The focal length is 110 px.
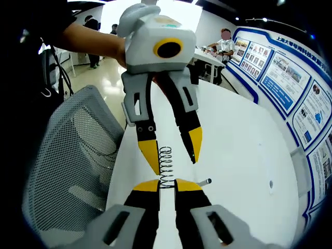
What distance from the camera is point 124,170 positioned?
0.23 m

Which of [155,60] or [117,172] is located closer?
[155,60]

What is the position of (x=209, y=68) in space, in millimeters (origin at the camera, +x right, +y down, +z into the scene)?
(899, -1286, 1980)

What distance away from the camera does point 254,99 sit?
83.13 inches

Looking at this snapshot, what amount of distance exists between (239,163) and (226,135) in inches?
4.84

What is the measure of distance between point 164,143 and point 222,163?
19.1cm

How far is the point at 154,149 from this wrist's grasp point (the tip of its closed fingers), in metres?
0.04

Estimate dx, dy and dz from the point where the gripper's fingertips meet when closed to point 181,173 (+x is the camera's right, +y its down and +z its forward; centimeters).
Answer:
(2.9, 4.9, 13.2)

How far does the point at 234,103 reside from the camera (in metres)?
0.58

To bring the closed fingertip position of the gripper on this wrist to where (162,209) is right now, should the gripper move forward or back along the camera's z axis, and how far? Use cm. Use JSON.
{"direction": "forward", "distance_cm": 6.5}

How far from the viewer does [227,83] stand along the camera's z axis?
3314 mm

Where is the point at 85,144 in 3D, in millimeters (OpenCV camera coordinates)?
(-184, 35, 191)

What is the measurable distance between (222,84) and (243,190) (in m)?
3.63

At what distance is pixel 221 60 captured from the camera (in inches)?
76.43

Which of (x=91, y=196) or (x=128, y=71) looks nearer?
(x=128, y=71)

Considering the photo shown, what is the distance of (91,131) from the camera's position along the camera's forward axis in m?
0.21

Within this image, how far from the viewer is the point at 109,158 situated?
0.851ft

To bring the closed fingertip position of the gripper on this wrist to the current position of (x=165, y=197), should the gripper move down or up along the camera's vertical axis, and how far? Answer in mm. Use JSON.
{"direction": "down", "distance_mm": 92}

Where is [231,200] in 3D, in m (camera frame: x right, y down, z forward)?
(0.181, 0.204, 0.222)

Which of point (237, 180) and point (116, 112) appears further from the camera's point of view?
point (116, 112)

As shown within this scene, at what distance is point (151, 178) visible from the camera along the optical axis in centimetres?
23.3

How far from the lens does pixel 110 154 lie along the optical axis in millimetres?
262

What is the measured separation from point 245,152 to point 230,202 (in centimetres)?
21.6

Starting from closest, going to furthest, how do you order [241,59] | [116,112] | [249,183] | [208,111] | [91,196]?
[91,196] < [249,183] < [208,111] < [116,112] < [241,59]

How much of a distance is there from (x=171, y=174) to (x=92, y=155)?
0.20 metres

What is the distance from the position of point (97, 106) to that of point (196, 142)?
0.723ft

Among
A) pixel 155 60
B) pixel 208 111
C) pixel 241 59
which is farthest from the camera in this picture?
pixel 241 59
